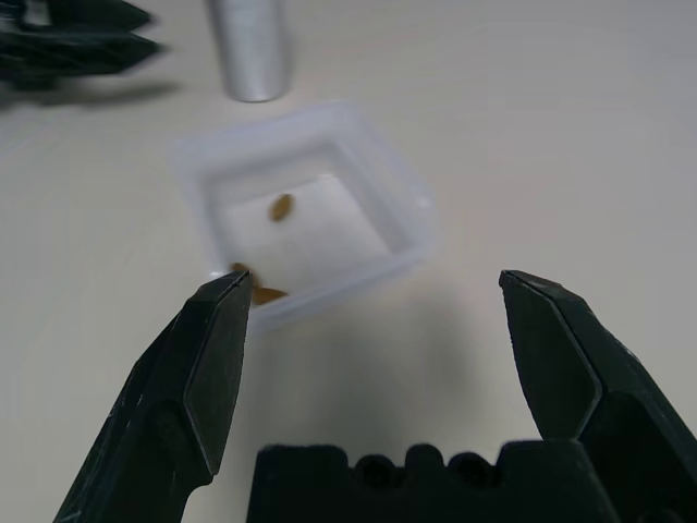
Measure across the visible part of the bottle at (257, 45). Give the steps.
Physical span ≈ 5.1 cm
Opposite edges: (219, 54), (285, 40)
Span in pixels = √((285 - 219)² + (54 - 40)²) = 67 px
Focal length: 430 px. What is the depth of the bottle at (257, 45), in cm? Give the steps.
Distance from the camera = focal length · physical span / span in pixels = 430 · 5.1 / 67 = 32.7 cm
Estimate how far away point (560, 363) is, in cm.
9.1
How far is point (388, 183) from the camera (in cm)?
27.0
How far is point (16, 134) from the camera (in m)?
0.321
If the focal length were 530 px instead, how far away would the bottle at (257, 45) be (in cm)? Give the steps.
Distance from the camera = focal length · physical span / span in pixels = 530 · 5.1 / 67 = 40.3 cm
